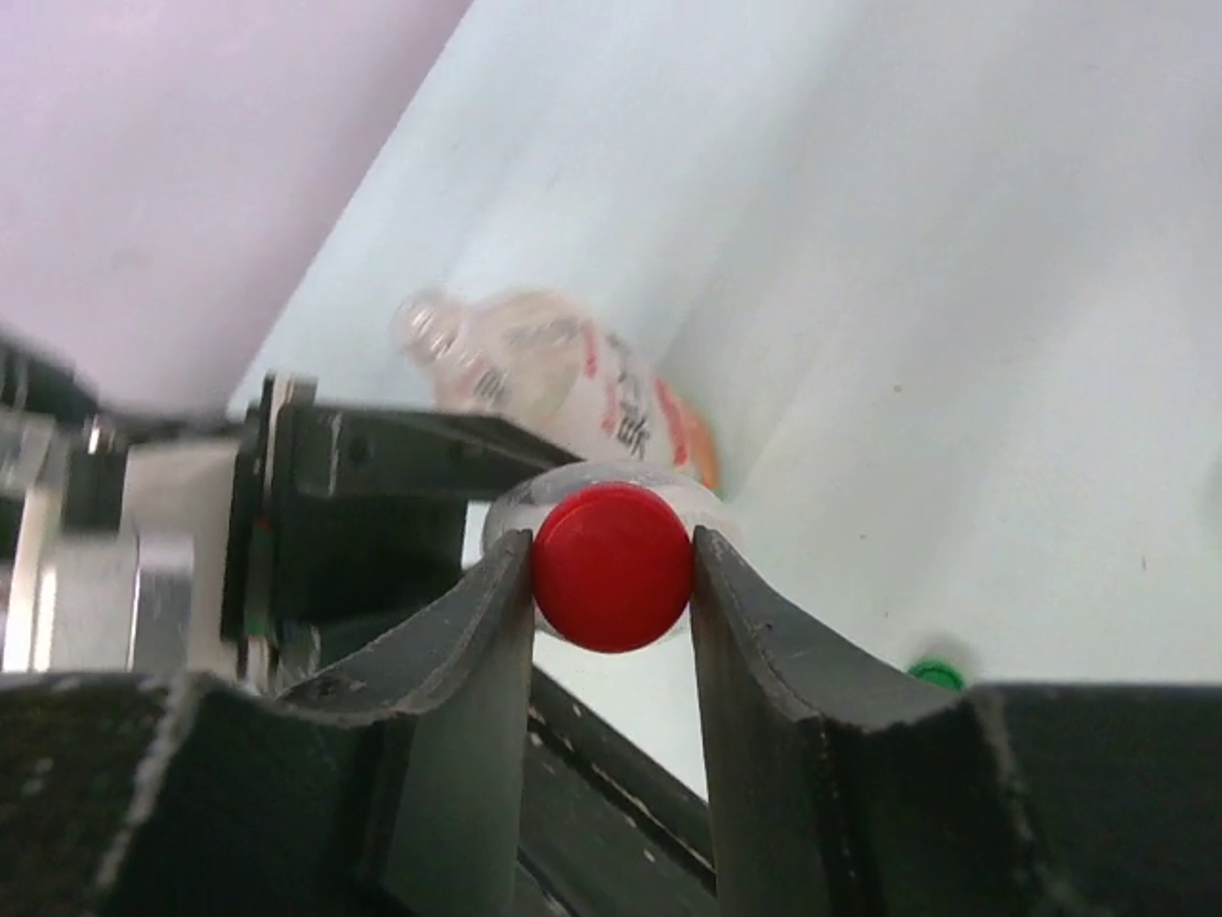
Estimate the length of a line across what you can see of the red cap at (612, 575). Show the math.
Actual span ≈ 3.1 cm
Endpoints: (612, 482), (612, 652)
Span in the image = 652 - 482 = 170 px
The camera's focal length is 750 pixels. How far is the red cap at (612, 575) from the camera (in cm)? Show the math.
Depth = focal length × actual span / span in the image = 750 × 3.1 / 170 = 13.7 cm
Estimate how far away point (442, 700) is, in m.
0.071
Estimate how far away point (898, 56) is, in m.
0.484
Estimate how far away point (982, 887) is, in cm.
2.9
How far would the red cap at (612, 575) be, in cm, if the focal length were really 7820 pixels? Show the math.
Depth = focal length × actual span / span in the image = 7820 × 3.1 / 170 = 142.6 cm
